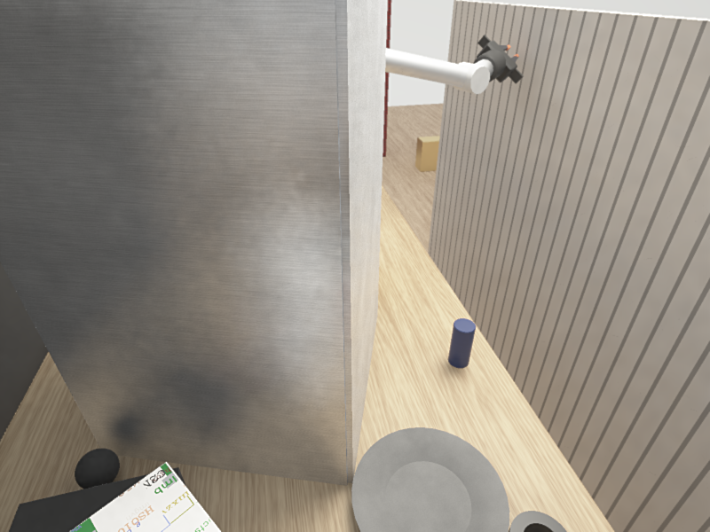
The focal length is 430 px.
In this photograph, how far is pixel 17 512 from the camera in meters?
0.379

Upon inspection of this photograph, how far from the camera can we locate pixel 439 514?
42.0 centimetres

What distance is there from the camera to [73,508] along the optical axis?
0.382 meters

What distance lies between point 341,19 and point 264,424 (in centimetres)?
34.4

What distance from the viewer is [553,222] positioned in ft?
3.237

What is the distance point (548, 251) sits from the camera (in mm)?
1015

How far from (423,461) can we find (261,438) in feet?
0.577

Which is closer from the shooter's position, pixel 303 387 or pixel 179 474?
pixel 303 387

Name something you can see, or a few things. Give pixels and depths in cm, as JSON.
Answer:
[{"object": "cylinder", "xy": [461, 342], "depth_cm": 55.8}, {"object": "ball", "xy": [97, 468], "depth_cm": 42.8}]

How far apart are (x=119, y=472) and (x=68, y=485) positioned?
48 mm

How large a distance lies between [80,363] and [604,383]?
3.004 ft

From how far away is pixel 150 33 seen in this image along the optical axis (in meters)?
0.234

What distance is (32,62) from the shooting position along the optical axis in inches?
9.91

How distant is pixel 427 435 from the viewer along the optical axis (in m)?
0.481

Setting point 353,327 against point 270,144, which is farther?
point 353,327

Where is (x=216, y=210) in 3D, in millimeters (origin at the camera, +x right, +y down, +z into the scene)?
(-92, -37, 289)

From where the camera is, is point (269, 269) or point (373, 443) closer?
point (269, 269)

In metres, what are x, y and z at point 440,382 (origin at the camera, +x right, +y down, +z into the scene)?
(0.111, 0.152, 0.563)
